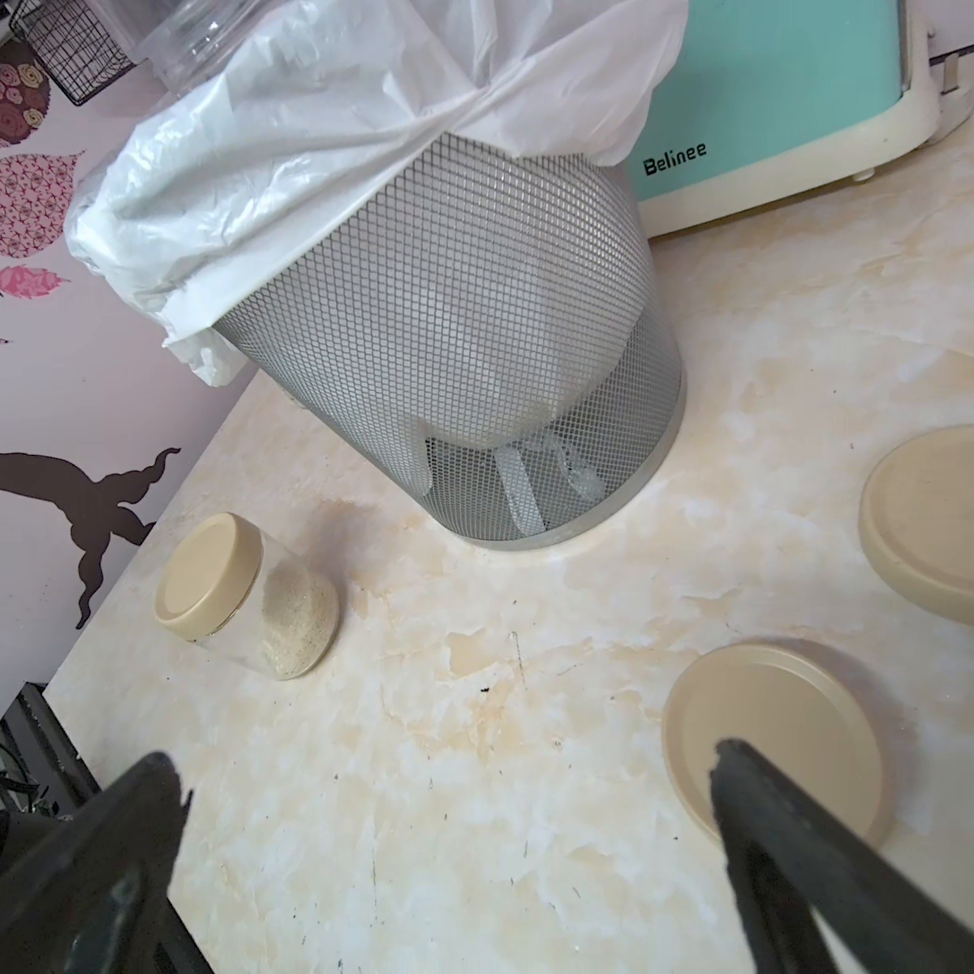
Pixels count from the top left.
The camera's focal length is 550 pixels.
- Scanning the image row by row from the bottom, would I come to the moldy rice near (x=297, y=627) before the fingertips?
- No
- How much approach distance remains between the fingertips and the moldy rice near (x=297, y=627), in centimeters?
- 24.5 centimeters
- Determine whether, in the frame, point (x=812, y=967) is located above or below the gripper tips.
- Below
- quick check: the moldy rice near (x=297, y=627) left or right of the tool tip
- Left
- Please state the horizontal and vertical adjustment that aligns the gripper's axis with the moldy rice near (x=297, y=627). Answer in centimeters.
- 11.1 centimeters to the left / 18.6 centimeters down
